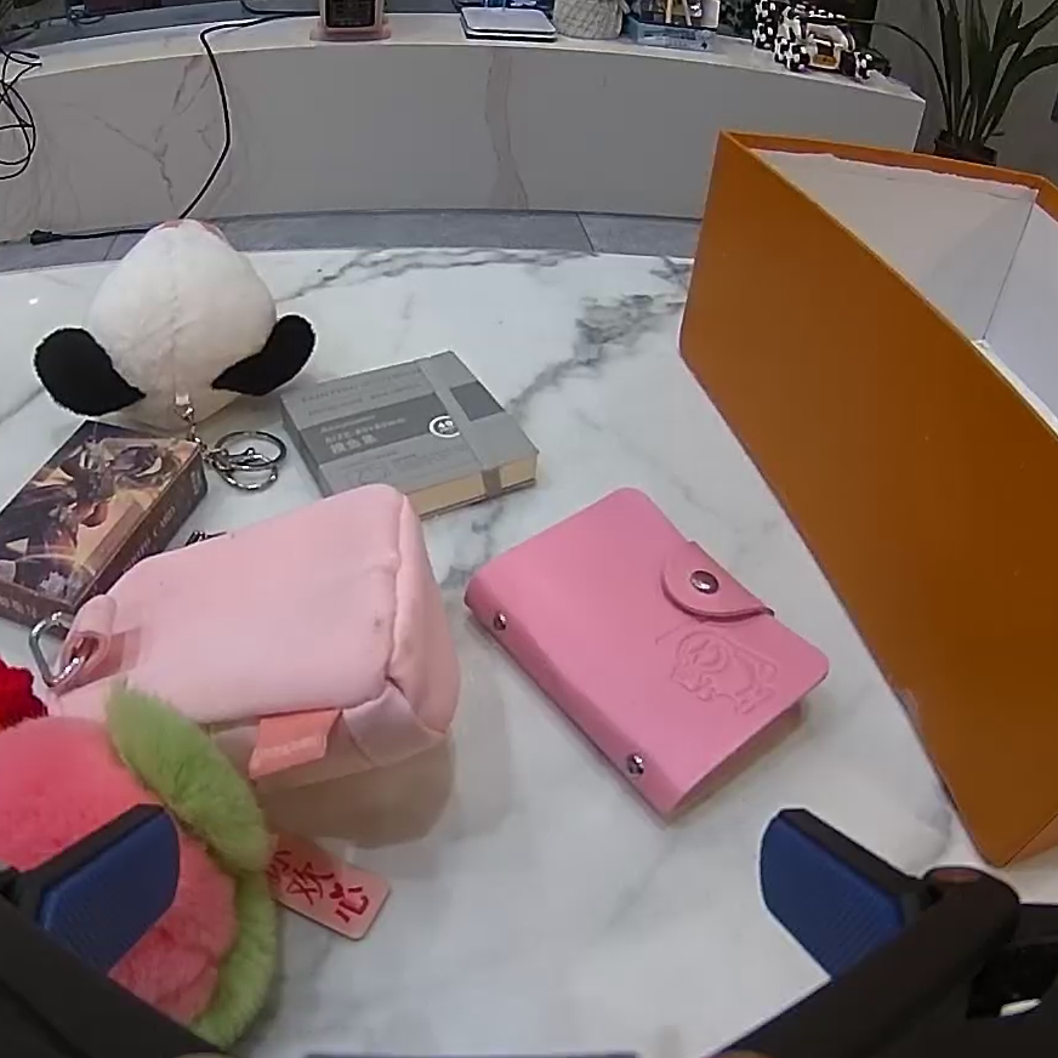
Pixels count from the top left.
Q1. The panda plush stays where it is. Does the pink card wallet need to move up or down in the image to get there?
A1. up

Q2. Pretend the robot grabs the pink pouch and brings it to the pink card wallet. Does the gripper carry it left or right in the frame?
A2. right

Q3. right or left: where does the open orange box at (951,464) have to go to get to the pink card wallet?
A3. left

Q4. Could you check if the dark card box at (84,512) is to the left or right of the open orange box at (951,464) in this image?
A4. left

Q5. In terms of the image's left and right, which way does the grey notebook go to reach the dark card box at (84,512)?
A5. left

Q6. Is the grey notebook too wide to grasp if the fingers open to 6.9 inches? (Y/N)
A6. N

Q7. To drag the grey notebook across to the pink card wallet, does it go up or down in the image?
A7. down

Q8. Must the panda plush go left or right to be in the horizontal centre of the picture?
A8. right

